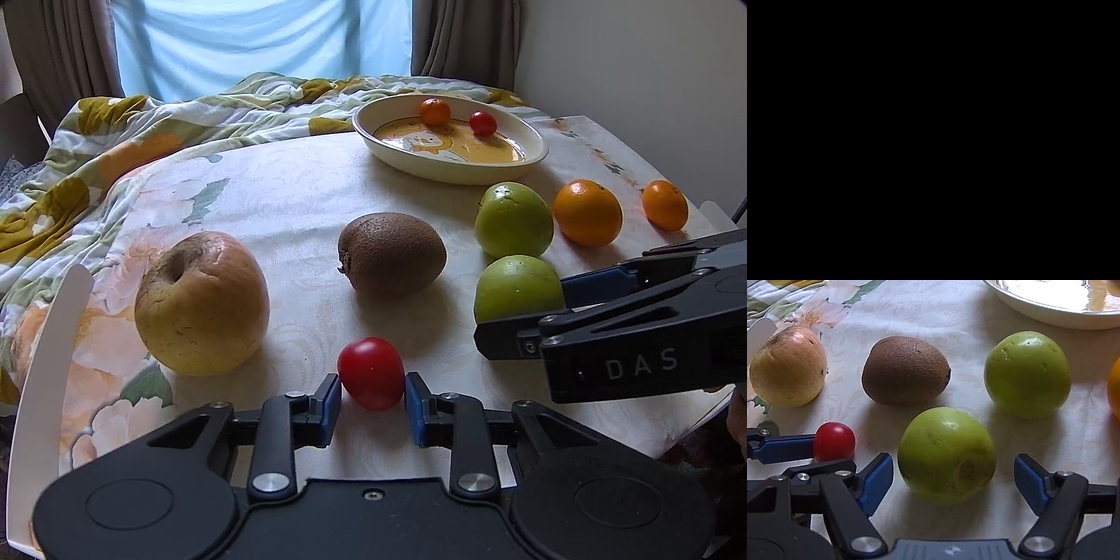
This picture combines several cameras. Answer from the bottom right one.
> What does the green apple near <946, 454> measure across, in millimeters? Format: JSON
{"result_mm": 43}
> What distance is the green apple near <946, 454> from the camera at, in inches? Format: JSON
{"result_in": 4.6}
